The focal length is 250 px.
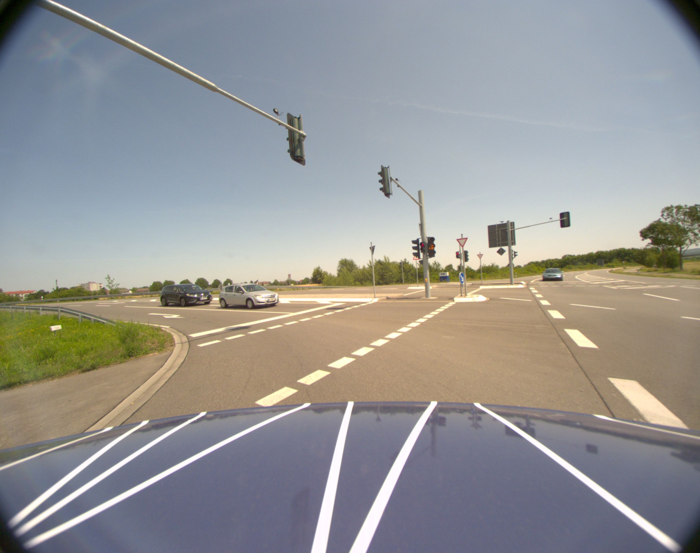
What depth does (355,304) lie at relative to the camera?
46.7ft

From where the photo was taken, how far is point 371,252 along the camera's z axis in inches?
574

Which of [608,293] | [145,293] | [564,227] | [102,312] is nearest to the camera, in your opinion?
[608,293]

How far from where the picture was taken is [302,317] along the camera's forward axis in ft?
34.6

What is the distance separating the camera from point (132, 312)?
17018 millimetres

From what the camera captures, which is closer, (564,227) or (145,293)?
(564,227)

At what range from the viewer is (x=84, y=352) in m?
6.62

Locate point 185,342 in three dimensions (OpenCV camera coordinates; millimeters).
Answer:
(-4859, 1867, 7225)

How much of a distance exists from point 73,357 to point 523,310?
47.2ft

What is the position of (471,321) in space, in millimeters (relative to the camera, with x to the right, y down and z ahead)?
(3959, 1396, 8088)

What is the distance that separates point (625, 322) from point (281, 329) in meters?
10.3

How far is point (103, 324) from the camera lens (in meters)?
10.7

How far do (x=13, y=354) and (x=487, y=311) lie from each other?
53.1 feet

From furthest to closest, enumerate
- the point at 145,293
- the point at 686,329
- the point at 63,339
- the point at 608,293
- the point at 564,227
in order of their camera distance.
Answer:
the point at 145,293
the point at 564,227
the point at 608,293
the point at 63,339
the point at 686,329

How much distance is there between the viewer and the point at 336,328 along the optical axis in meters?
7.89

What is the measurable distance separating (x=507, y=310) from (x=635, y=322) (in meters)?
3.46

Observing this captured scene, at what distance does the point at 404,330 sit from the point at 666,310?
30.6 ft

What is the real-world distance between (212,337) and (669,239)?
272 ft

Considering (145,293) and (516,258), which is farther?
(145,293)

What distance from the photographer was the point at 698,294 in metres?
12.7

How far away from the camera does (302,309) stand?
42.6 feet

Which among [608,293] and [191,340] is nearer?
[191,340]

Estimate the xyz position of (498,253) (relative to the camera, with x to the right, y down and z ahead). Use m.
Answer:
(14.49, -2.54, 24.15)
